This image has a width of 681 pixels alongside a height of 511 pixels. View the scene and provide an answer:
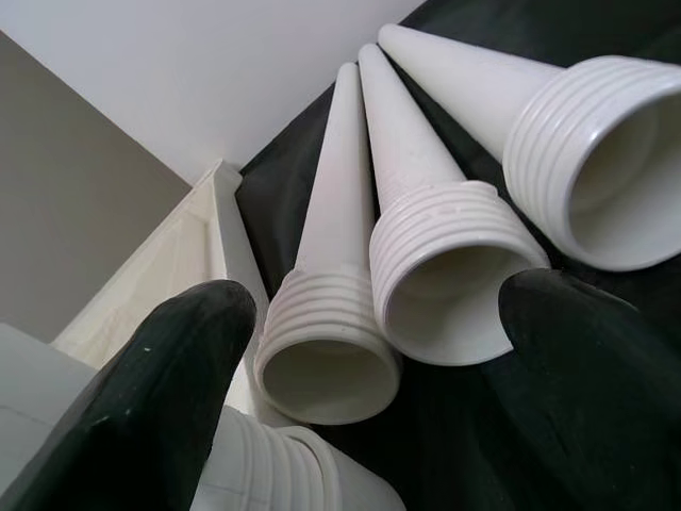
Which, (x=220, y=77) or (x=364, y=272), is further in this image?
(x=220, y=77)

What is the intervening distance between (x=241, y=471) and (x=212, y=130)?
50.7cm

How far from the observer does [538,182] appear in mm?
114

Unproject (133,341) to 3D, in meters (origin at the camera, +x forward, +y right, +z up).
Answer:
(0.067, -0.032, -0.014)

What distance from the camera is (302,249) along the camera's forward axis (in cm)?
17.5

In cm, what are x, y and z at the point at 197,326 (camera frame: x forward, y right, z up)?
(7.2, -2.4, -1.3)

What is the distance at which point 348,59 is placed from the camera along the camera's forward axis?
0.49 metres

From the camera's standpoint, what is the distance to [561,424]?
2.95 inches

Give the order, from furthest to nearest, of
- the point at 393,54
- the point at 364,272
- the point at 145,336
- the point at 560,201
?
the point at 393,54
the point at 364,272
the point at 560,201
the point at 145,336

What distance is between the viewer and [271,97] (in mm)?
516

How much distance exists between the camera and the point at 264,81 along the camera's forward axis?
19.94 inches

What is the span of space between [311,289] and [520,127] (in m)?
0.08

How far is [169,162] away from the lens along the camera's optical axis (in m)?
0.56

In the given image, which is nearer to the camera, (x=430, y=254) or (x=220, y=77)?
(x=430, y=254)

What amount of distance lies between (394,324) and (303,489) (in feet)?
0.17

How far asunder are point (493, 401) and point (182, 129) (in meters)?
0.52

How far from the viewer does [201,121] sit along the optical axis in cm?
53.4

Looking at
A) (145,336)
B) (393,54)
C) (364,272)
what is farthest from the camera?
(393,54)

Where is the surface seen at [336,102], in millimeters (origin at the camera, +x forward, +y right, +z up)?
(342, -3, 116)

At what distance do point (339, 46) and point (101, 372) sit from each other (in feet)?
1.61

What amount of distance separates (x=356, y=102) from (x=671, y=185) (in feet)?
0.82

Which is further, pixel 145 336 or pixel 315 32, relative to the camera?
pixel 315 32

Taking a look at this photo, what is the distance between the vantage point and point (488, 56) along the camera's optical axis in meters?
0.21
